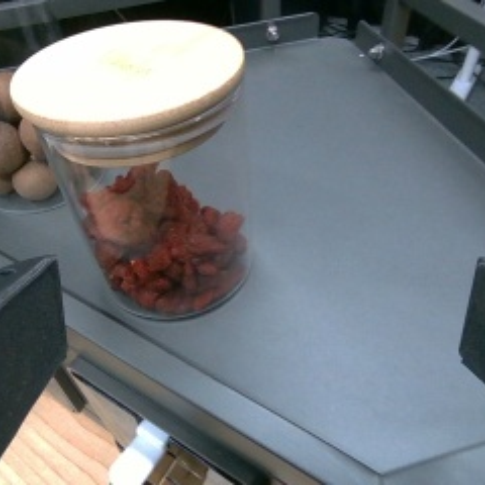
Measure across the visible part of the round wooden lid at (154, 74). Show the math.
Physical span: about 6.3 cm
Edge pixels: (13, 95), (243, 62)
Span in the image = sqrt((243 - 13)^2 + (95 - 62)^2) = 232 px
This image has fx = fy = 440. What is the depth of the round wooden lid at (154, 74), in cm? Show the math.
Distance from the camera = focal length * physical span / span in the image = 440 * 6.3 / 232 = 11.9 cm
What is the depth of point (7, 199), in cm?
21.7
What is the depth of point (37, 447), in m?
0.267
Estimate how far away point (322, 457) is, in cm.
11.1
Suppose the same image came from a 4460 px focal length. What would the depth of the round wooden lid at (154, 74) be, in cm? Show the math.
Distance from the camera = focal length * physical span / span in the image = 4460 * 6.3 / 232 = 121.1 cm
